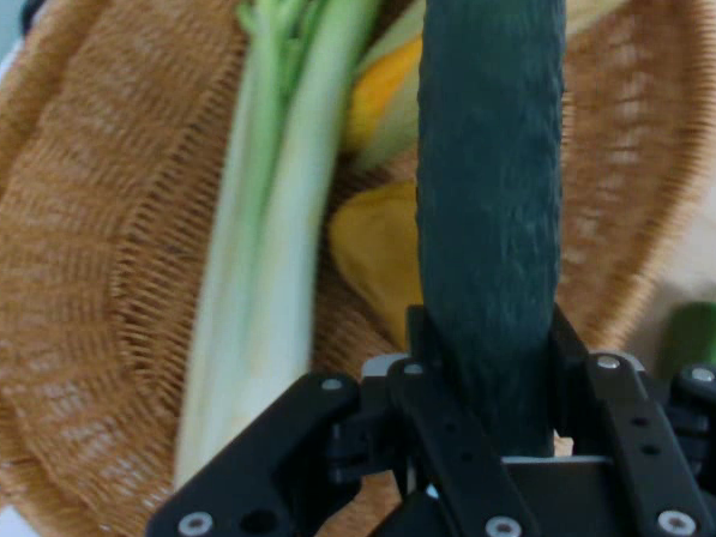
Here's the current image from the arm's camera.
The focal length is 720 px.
Quick one: depth of the surface at <239, 209>? Roughly is fine.
Depth: 325 mm.
Quick one: depth of the surface at <353, 187>? Roughly is fine.
Depth: 345 mm.
Quick one: depth of the surface at <410, 201>? Roughly is fine.
Depth: 310 mm.
Quick one: depth of the surface at <594, 468>? Roughly is fine.
Depth: 117 mm.
Quick one: depth of the surface at <250, 484>? Roughly is fine.
Depth: 112 mm.
Quick one: depth of the surface at <497, 344>? Roughly is fine.
Depth: 162 mm.
